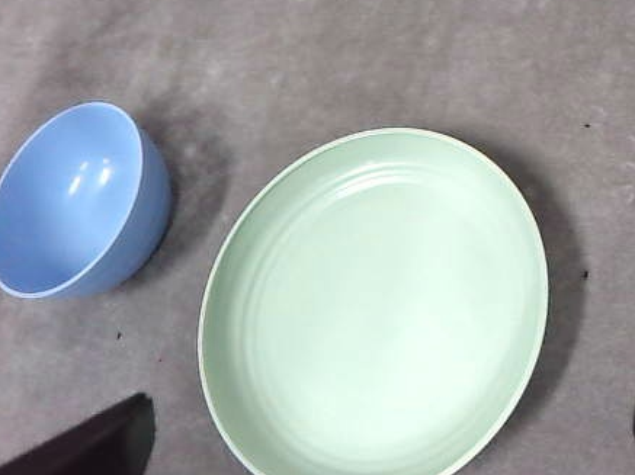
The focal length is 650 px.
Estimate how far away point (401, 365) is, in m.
0.34
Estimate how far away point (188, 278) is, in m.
0.42
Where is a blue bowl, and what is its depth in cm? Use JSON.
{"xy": [77, 217], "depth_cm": 47.0}
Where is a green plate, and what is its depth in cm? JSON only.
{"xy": [374, 308], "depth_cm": 36.0}
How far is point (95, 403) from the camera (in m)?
0.42
